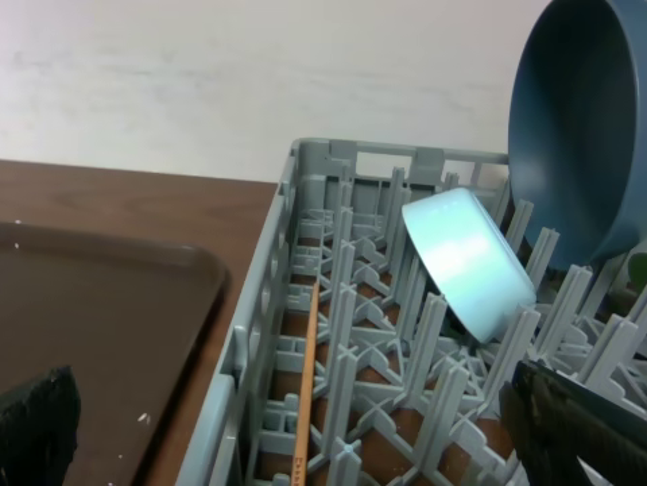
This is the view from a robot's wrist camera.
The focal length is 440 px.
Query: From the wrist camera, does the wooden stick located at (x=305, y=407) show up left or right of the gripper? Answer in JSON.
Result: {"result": "right"}
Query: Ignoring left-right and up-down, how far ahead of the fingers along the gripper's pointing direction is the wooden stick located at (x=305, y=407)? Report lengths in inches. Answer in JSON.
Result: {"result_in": 5.2}
